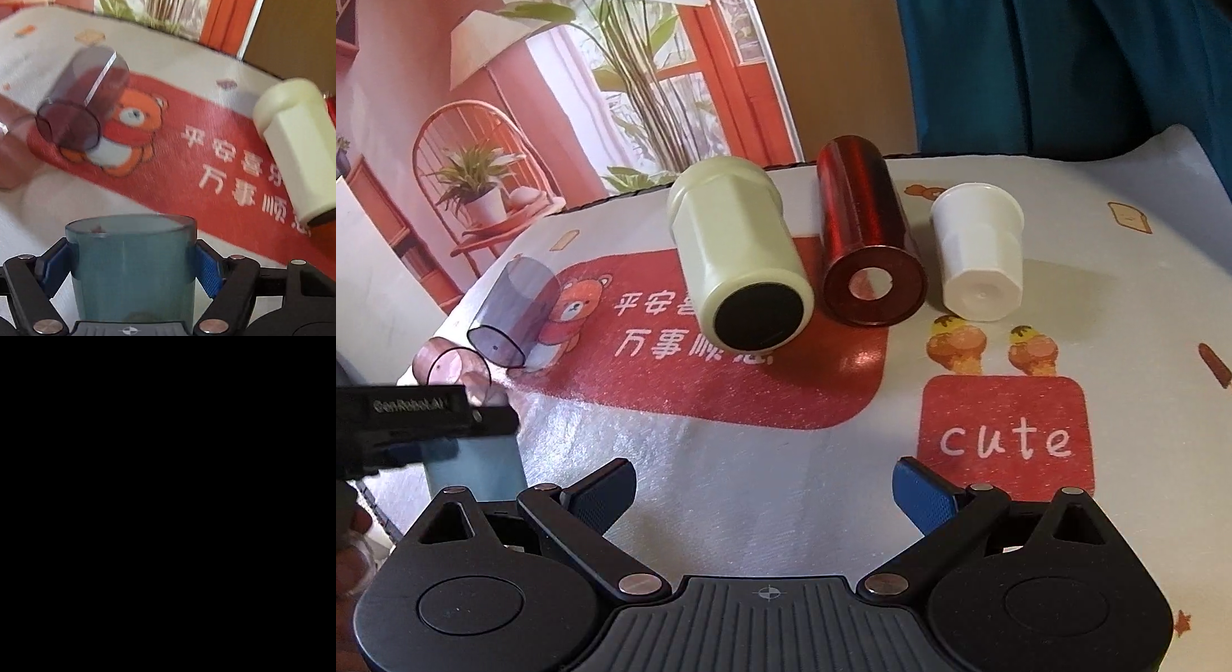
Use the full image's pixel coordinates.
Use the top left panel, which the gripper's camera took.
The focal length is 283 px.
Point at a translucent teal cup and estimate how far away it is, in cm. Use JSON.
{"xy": [132, 268], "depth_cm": 11.2}
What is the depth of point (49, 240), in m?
0.215
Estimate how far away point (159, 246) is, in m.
0.114
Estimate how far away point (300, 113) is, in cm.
23.5
